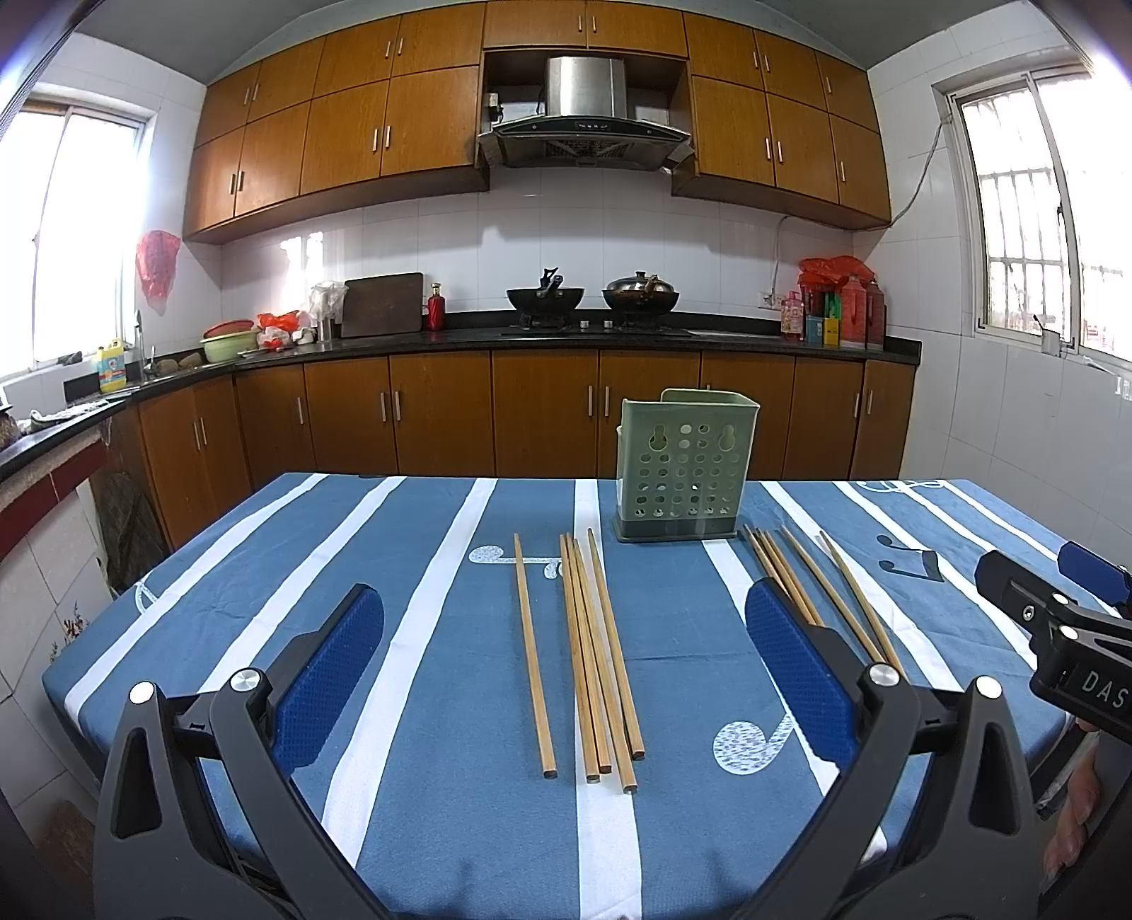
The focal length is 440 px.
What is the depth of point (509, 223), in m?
1.84
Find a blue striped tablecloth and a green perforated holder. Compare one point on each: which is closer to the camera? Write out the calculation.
Blue striped tablecloth: pixel (439, 814), depth: about 15.6 cm
Green perforated holder: pixel (683, 473), depth: about 40.8 cm
Compare the depths: 15.6 < 40.8
Closer to the camera: blue striped tablecloth
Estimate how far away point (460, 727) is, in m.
0.21
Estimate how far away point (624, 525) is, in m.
0.43
